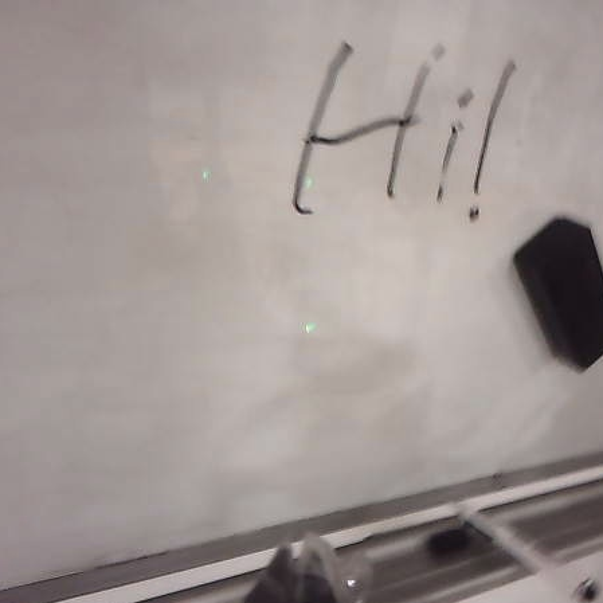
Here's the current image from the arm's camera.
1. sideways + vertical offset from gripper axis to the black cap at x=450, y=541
The alignment correction needed for the black cap at x=450, y=541 in the gripper frame is 8.6 centimeters to the right and 31.4 centimeters down.
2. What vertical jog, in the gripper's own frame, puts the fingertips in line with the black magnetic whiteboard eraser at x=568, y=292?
Move 11.6 centimeters down.
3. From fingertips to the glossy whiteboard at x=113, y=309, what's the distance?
Distance is 25.7 centimeters.
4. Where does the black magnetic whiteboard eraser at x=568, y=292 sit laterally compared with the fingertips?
16.3 centimeters to the right or so.
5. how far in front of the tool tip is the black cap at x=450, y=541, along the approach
28.3 centimeters in the pointing direction.
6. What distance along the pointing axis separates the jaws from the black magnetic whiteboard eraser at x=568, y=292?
Close to 33.7 centimeters.
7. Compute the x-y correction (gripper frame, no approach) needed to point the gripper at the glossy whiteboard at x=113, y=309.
It's 11.8 centimeters to the left and 6.9 centimeters down in the gripper's frame.
